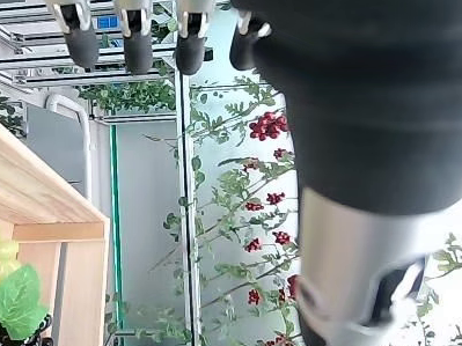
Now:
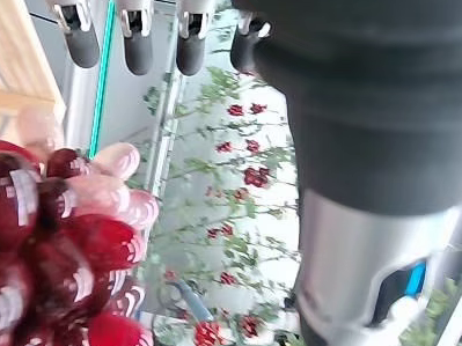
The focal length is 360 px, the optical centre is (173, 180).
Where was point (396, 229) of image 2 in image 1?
on the gripper
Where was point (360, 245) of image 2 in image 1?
on the gripper
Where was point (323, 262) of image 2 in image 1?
on the gripper
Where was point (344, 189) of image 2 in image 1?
on the gripper
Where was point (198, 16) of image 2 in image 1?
on the gripper
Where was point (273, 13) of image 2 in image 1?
on the gripper
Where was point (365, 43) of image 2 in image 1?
on the gripper
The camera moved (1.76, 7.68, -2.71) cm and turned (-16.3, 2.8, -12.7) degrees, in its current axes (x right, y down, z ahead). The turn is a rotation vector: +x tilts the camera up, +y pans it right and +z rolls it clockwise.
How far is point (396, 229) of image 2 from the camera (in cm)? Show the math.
In image 1: it moves with the camera, so can't triangulate
Estimated depth ≈ 6.5 cm
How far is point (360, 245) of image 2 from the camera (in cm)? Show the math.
In image 1: it moves with the camera, so can't triangulate
Estimated depth ≈ 6.9 cm
